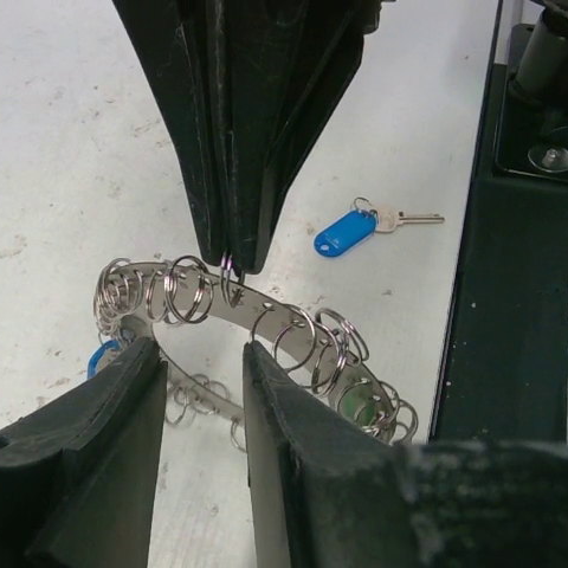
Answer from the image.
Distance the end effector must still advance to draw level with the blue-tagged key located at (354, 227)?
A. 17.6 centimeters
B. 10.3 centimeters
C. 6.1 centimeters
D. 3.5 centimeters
A. 17.6 centimeters
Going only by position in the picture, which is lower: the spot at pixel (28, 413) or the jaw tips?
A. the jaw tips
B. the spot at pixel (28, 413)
B. the spot at pixel (28, 413)
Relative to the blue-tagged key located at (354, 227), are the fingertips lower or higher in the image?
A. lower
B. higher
A. lower
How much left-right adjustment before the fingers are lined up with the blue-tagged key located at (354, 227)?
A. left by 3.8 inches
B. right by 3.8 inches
B. right by 3.8 inches
